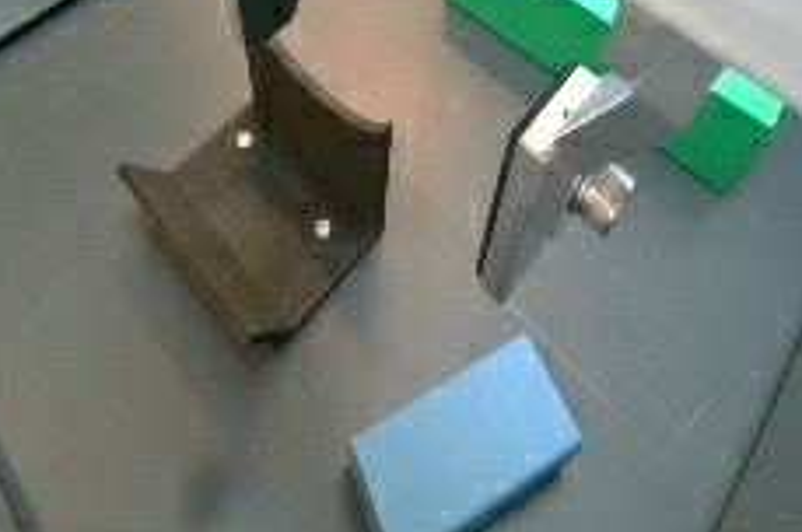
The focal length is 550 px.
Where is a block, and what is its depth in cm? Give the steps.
Pixel: (432, 470)
Edges: (370, 514), (557, 397)
Apparent size = sqrt((557 - 370)^2 + (514 - 397)^2) = 221 px
True size: about 10.0 cm
Distance from the camera = focal length * true size / apparent size = 550 * 10.0 / 221 = 24.9 cm
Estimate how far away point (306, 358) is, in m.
0.307
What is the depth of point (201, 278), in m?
0.288
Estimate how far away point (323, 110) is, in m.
0.318
